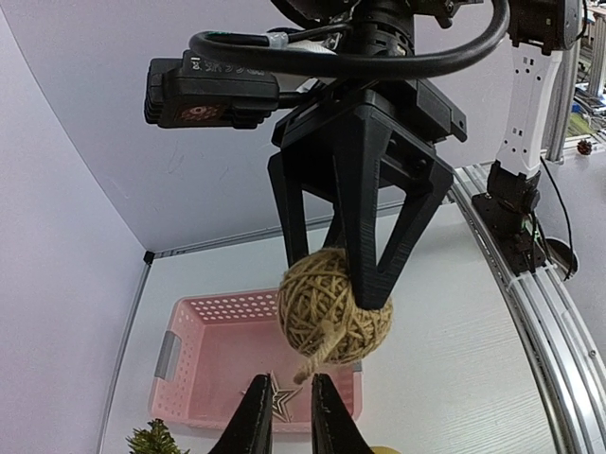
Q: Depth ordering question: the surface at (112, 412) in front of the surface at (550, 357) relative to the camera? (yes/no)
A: no
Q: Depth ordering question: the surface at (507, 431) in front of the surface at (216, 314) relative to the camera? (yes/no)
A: yes
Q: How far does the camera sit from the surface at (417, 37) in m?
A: about 0.461 meters
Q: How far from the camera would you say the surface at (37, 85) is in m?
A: about 0.452 meters
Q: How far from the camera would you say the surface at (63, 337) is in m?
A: about 0.445 meters
